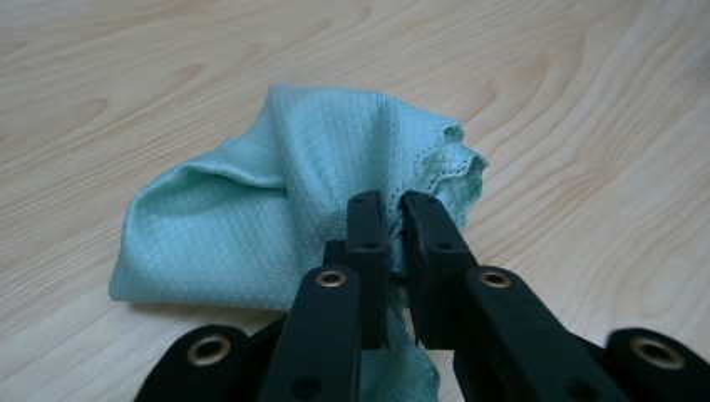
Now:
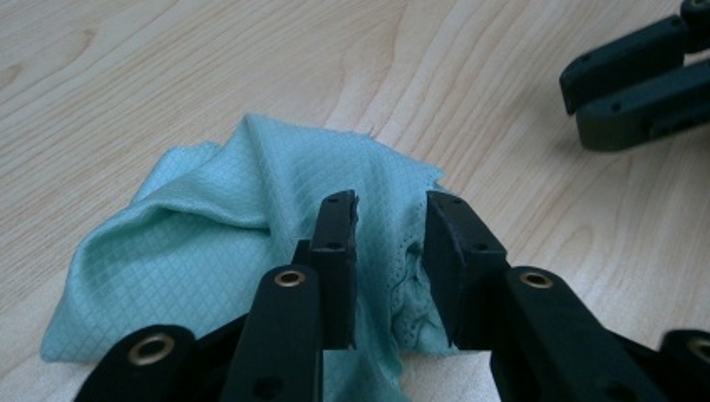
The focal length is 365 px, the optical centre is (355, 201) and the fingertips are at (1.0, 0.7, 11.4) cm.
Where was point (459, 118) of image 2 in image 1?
[633, 110]
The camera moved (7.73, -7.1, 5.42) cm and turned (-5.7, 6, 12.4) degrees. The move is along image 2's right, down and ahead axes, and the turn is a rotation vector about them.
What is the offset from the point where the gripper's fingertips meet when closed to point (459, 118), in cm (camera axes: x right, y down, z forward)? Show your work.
Same point in image 1: (633, 110)
Lens distortion: small
Without the rotation = (633, 110) rotated by (5.7, -6, -12.4) degrees = (558, 26)
Disparity in x = 558 - 459 = 99 px
Pixels from centre = 558 - 355 = 203 px
Depth = (focal length * move right - pixels from centre * move ahead) / disparity = (365 * 7.73 - 203 * 5.42) / 99 = (2821.45 - 1100.26) / 99 = 1721.19 / 99 = 17.4 cm
Right of the camera = (x - centre x) * depth / focal length = (459 - 355) * 17.4 / 365 = 5.0 cm
Down from the camera = (y - centre y) * depth / focal length = (118 - 201) * 17.4 / 365 = -4.0 cm
From the fingertips = (right, down, depth) - fingertips = (5.0, -4.0, 17.4) - (1.0, 0.7, 11.4) = (4.0, -4.7, 6.0) cm
Would closing now pinch that exact spot? no
